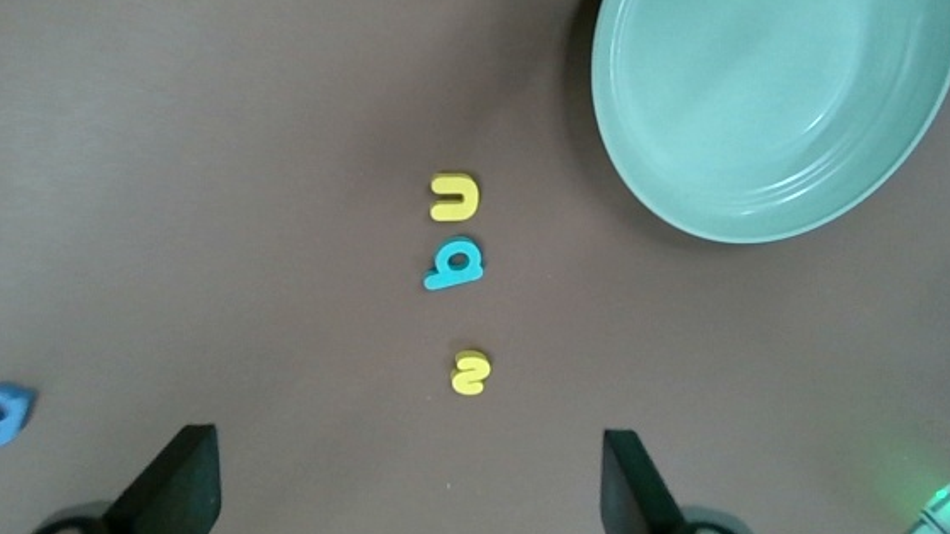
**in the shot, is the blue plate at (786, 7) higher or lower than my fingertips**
higher

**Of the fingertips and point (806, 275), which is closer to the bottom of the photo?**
the fingertips

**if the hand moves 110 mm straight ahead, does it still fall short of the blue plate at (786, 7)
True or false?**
true

